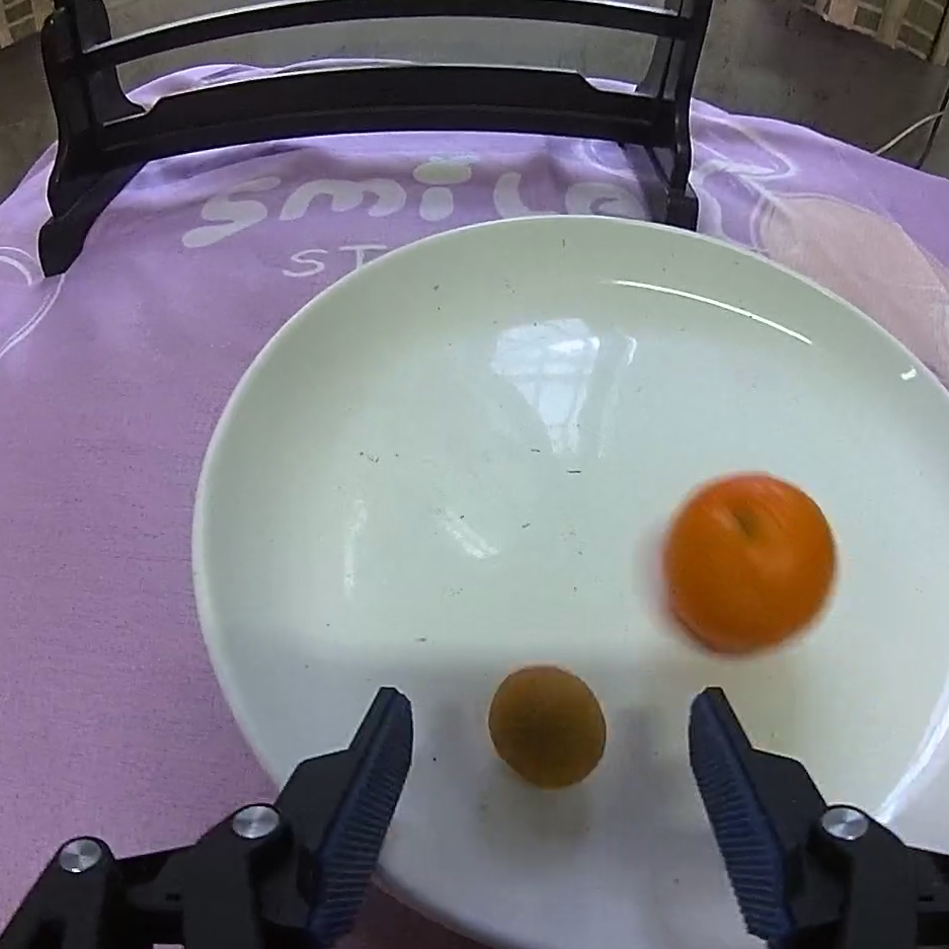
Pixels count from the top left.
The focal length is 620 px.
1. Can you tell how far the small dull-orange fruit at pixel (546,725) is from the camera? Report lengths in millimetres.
128 millimetres.
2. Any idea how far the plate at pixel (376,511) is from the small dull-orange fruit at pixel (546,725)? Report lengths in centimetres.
8.4 centimetres.
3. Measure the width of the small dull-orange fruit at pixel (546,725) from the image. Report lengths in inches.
1.1 inches.
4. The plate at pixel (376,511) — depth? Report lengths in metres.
0.176 metres.
